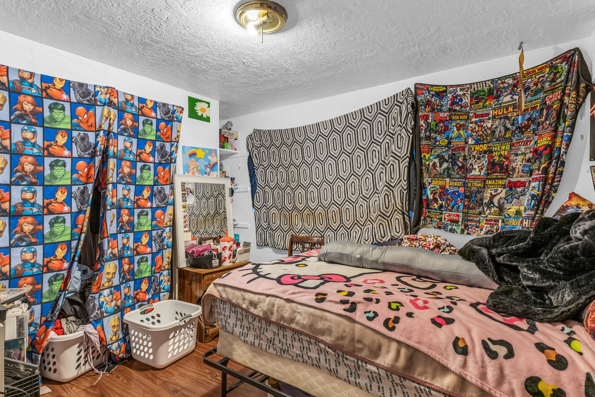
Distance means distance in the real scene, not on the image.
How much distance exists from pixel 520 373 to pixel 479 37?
227 centimetres

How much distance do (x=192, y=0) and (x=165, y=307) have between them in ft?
7.93

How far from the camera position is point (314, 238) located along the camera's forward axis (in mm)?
3274

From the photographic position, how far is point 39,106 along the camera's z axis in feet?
6.82

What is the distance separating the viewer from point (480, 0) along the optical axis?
1838 mm

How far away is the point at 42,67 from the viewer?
7.35 feet

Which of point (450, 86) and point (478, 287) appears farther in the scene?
point (450, 86)

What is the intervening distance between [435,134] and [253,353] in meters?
2.34

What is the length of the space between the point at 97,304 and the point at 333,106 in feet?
9.59

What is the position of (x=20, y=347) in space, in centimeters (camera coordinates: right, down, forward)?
(-161, 87, 171)

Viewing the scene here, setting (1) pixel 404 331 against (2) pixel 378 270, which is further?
(2) pixel 378 270

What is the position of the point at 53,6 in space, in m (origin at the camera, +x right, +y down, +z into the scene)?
(-1.47, -1.15, 1.79)

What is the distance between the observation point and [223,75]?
2823 mm

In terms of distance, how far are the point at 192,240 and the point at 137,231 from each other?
1.93 feet

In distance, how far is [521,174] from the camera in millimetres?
2397

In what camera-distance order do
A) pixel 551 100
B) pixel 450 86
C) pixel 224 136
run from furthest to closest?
pixel 224 136, pixel 450 86, pixel 551 100

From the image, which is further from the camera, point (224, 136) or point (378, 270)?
point (224, 136)

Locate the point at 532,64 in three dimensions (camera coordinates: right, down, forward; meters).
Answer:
(1.84, -1.05, 2.44)

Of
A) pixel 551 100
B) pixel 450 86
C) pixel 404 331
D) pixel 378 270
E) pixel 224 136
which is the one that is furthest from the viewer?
pixel 224 136

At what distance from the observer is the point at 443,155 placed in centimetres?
272

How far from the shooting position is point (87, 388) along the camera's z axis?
2037 millimetres

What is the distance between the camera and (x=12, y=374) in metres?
1.46

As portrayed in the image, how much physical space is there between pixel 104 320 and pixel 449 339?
247cm
